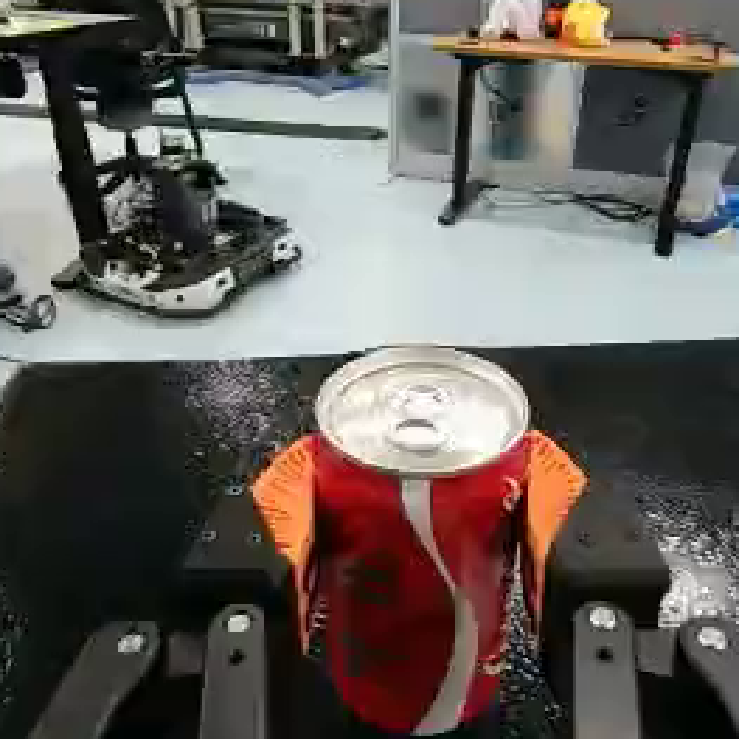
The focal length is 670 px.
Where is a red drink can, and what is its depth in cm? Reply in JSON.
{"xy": [422, 450], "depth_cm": 15.7}
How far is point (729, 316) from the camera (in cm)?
220.1
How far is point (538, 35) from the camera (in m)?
2.50
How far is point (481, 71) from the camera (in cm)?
292.2
